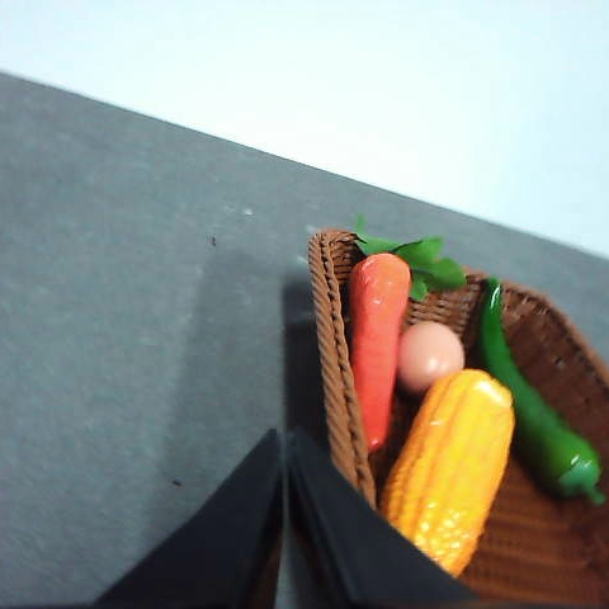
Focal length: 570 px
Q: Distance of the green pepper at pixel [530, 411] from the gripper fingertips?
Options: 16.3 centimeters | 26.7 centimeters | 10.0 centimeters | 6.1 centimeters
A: 26.7 centimeters
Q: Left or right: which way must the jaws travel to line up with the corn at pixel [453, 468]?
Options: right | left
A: right
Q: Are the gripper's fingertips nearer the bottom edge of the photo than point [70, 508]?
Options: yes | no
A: no
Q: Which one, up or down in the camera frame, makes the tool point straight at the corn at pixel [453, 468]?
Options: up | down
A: down
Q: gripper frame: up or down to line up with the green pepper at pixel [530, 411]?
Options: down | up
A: down
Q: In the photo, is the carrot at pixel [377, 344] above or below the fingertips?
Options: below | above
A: above
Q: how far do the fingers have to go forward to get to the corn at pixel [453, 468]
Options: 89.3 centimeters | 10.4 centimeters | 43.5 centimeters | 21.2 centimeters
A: 10.4 centimeters
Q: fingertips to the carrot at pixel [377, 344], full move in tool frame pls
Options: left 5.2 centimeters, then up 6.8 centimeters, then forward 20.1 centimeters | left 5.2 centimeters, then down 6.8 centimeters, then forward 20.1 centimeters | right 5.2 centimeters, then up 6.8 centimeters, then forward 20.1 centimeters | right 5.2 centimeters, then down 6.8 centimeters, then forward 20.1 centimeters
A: right 5.2 centimeters, then down 6.8 centimeters, then forward 20.1 centimeters
